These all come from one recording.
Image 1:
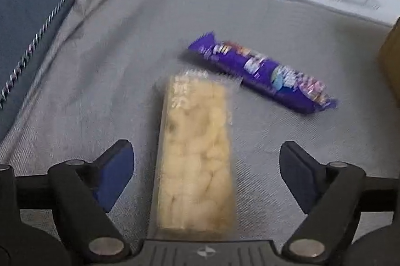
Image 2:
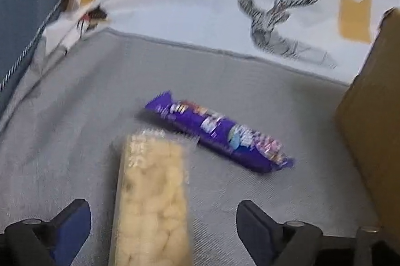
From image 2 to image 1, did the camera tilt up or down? Down.
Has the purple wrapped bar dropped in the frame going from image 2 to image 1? No.
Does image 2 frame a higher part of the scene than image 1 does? Yes.
